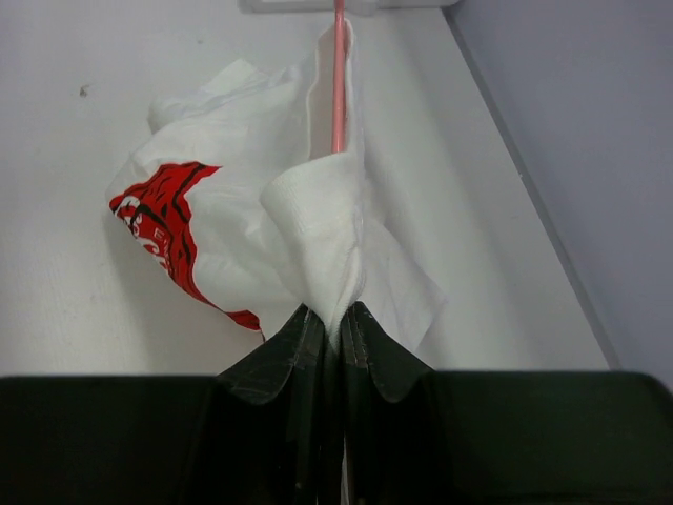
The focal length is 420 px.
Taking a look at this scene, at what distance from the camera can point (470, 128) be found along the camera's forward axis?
0.632 meters

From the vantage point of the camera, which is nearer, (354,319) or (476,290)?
(354,319)

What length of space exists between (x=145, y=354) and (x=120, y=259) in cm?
10.4

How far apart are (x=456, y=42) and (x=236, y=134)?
0.472 m

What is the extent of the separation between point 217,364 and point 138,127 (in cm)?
29.3

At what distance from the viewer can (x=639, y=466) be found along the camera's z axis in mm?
29

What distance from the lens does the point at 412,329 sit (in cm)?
49.5

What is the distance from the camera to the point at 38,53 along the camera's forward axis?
0.486 m

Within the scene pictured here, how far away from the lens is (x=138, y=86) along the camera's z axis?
1.662ft

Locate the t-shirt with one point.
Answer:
[221, 200]

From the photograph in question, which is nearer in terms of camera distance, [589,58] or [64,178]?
[64,178]

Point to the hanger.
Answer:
(339,74)

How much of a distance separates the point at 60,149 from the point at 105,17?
199mm

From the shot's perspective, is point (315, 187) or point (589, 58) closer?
point (315, 187)

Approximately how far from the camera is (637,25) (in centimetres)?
47.4

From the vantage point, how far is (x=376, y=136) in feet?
1.900

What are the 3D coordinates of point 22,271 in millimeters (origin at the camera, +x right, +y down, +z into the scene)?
(-310, 21, 409)

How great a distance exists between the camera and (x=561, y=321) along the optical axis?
566 millimetres

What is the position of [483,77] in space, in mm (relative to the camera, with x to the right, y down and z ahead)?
(253, -292, 692)
